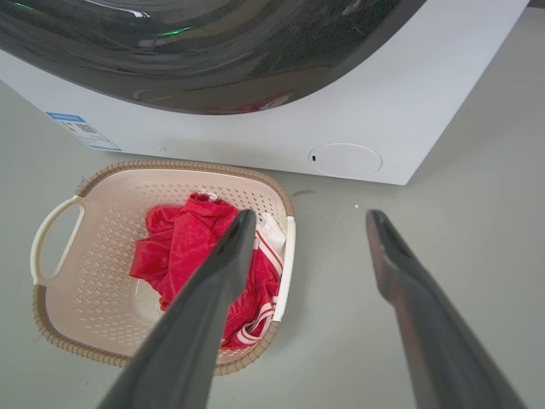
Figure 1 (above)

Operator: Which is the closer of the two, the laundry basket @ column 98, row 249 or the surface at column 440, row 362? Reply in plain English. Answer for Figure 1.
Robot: The surface at column 440, row 362, it seems.
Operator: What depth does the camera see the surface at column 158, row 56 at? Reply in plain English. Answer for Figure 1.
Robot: The surface at column 158, row 56 sits about 27.8 centimetres away.
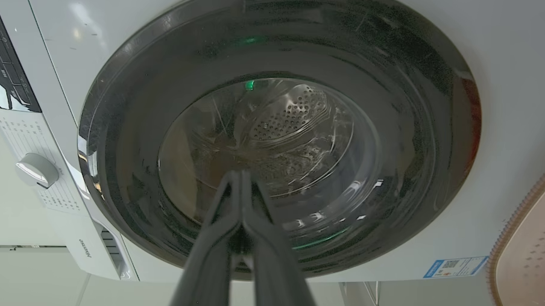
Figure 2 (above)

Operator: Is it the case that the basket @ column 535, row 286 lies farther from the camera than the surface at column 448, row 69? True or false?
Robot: true
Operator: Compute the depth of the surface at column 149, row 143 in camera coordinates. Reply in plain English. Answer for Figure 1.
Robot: 51.2 centimetres, roughly.
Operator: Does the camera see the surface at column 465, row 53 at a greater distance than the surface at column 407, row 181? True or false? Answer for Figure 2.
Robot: false
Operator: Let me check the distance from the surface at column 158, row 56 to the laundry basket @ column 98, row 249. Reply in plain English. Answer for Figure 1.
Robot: It's about 29.9 centimetres.
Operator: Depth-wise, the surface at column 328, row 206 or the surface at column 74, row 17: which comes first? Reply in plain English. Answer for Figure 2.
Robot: The surface at column 74, row 17 is closest.
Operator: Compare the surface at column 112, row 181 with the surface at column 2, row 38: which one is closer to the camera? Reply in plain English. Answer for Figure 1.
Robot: Going with the surface at column 2, row 38.
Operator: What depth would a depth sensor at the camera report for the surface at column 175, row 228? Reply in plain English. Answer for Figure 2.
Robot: About 45.1 centimetres.
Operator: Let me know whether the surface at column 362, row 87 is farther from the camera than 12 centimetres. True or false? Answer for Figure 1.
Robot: true
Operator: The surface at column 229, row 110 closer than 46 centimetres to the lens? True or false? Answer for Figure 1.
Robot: true
